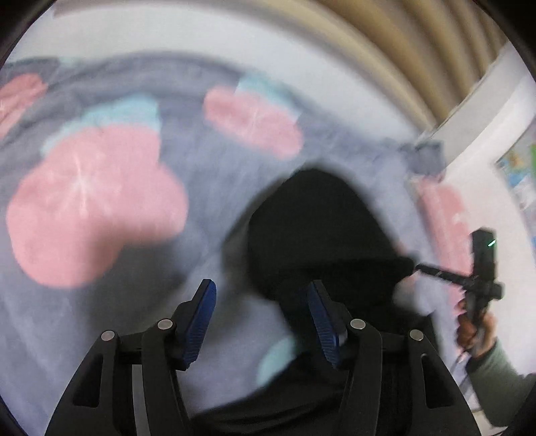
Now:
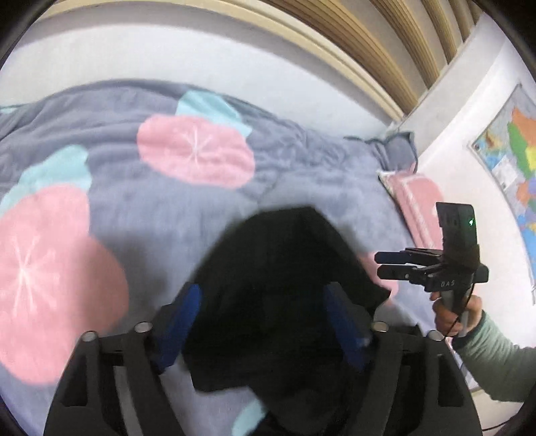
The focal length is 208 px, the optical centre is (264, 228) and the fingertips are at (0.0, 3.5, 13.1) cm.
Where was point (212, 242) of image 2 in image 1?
[266, 186]
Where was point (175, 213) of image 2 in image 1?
[238, 161]
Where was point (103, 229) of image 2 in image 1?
[171, 162]
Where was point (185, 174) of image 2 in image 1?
[245, 135]
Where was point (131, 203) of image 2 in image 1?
[198, 148]
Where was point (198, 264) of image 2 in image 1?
[253, 201]
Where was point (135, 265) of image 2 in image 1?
[198, 192]
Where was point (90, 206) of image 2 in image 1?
[160, 143]
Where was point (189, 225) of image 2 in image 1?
[249, 171]
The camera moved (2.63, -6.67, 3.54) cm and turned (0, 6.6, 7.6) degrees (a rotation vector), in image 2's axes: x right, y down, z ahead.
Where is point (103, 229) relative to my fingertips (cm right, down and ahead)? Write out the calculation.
Match in image 1: (171, 162)
Lens distortion: too large to triangulate
Estimated depth ≈ 17.3 cm
Right of the camera ≈ -17.1 cm
Down from the camera ≈ 0.1 cm
Offset = (right, down, depth) - fingertips = (-17.1, 0.1, 17.3) - (0.0, 3.5, 13.1) = (-17.1, -3.4, 4.2) cm
Is that point where the fingertips would close? no
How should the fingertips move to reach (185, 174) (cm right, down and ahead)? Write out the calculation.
Match in image 1: (245, 135)
Lens distortion: too large to triangulate
Estimated depth ≈ 27.2 cm
Right of the camera ≈ -11.2 cm
Down from the camera ≈ -7.7 cm
Offset = (right, down, depth) - fingertips = (-11.2, -7.7, 27.2) - (0.0, 3.5, 13.1) = (-11.2, -11.2, 14.1) cm
Is that point where the fingertips would close? no
